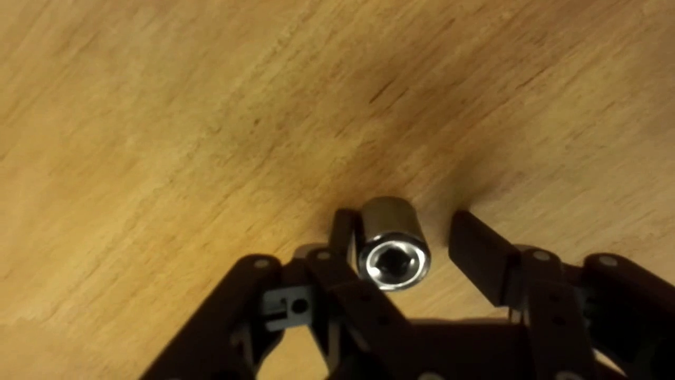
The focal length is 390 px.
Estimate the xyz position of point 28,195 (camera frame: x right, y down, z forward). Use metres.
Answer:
(-0.130, 0.002, 0.162)

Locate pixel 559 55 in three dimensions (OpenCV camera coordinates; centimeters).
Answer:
(7.7, -4.7, 13.4)

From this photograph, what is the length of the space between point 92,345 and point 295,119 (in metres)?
0.16

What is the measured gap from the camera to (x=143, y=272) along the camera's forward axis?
0.587 ft

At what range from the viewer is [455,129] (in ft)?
0.48

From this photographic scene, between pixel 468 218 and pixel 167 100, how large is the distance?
12.6cm

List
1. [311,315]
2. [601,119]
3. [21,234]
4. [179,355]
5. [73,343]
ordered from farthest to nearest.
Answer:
[73,343], [21,234], [601,119], [311,315], [179,355]

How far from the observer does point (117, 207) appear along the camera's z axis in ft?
0.54

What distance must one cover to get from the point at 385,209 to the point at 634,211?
0.342 feet

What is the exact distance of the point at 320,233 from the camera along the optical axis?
0.551ft

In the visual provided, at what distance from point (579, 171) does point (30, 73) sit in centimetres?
21.0

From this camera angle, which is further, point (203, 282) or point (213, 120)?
point (203, 282)

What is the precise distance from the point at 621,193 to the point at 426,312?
9.7 cm

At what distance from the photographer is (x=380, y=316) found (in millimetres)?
88

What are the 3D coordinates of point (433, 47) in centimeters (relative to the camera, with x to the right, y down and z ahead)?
(3.3, -5.0, 13.4)

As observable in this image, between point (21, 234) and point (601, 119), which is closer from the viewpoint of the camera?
point (601, 119)

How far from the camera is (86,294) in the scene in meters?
0.18

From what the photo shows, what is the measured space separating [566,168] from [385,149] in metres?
0.07

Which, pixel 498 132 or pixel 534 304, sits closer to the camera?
pixel 534 304

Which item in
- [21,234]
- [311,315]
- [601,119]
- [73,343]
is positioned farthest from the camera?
[73,343]

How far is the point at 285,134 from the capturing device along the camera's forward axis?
14.9cm

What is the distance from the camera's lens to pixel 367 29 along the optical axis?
132mm

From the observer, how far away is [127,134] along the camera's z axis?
0.15 m
